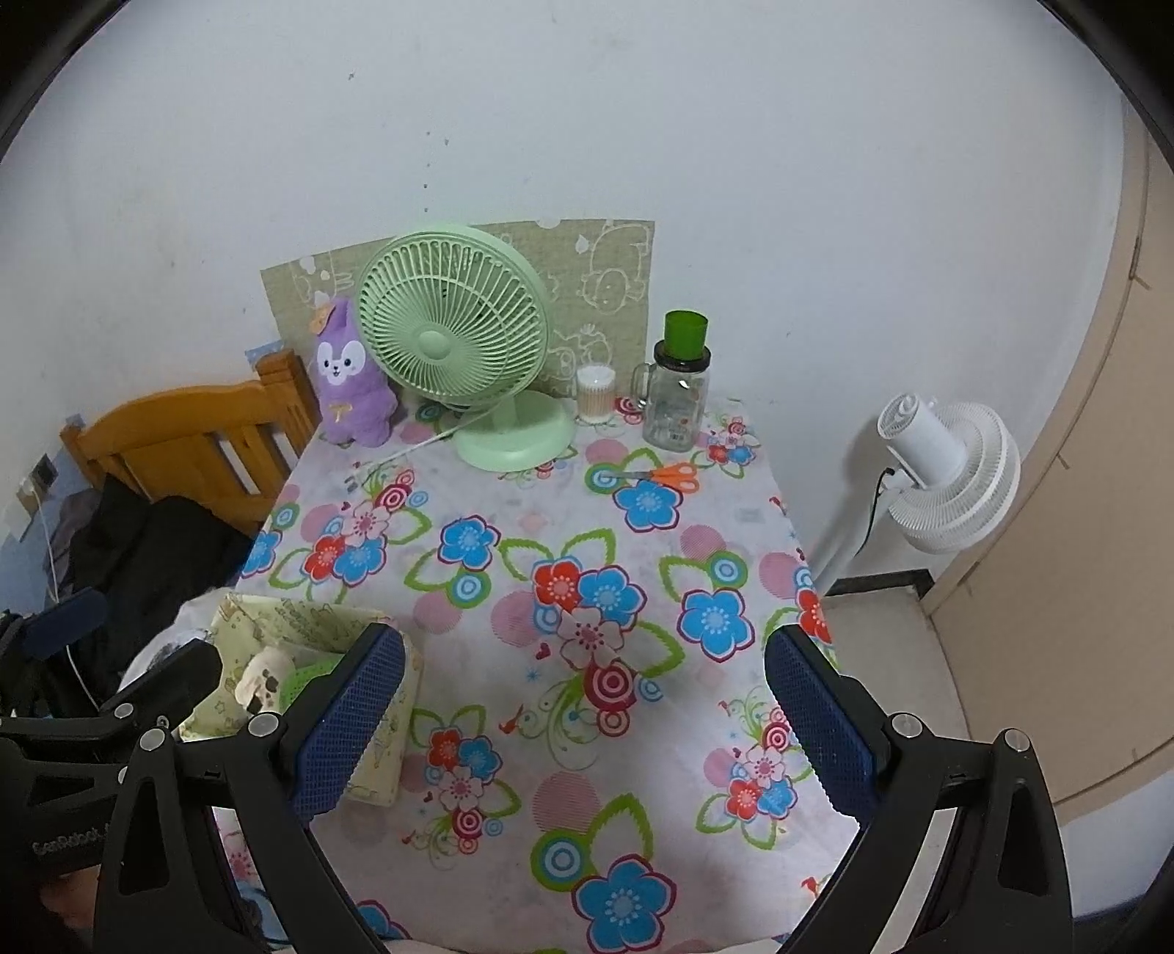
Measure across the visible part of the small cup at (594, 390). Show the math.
Real size: about 8.8 cm
Edge pixels: (594, 364), (594, 423)
Apparent size = 423 - 364 = 59 px
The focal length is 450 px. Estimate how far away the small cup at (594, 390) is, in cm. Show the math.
Distance from the camera = focal length * real size / apparent size = 450 * 8.8 / 59 = 67.1 cm
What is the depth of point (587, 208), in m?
0.500
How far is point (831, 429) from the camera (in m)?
0.767
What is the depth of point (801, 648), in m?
0.094
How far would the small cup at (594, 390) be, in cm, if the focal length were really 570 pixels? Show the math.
Distance from the camera = focal length * real size / apparent size = 570 * 8.8 / 59 = 85.0 cm
